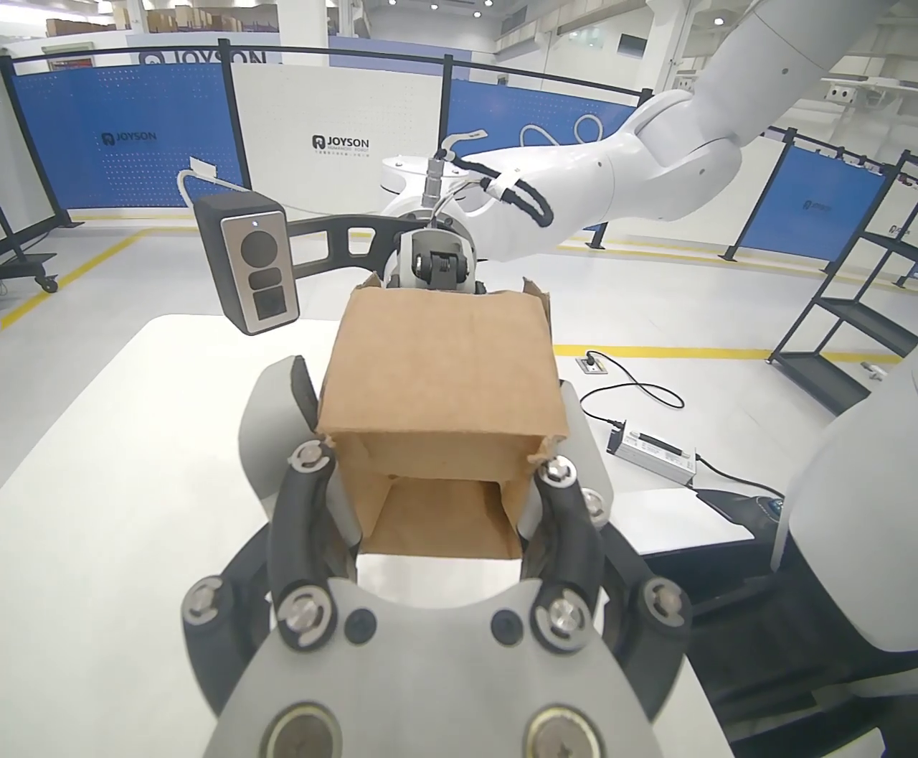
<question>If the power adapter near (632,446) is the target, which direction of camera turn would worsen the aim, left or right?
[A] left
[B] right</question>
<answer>[A]</answer>
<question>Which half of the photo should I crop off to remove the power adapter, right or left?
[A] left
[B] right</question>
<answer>[B]</answer>
